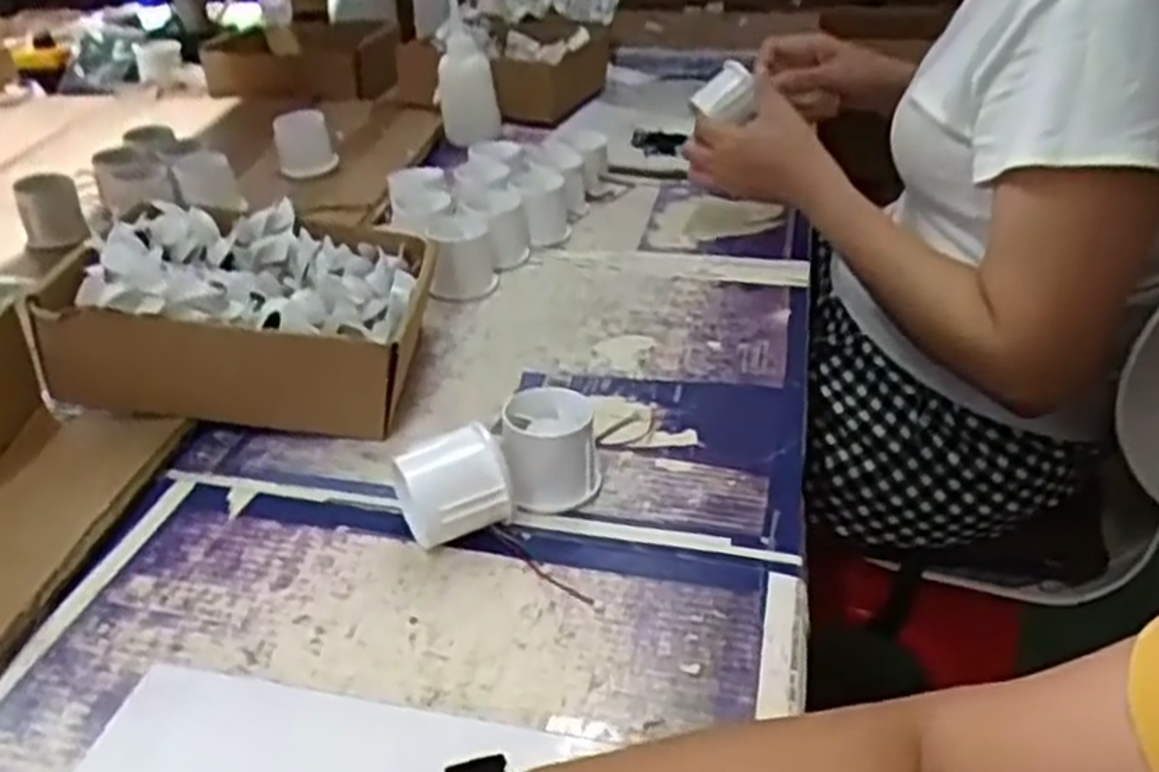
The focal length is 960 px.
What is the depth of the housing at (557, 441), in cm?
54.0
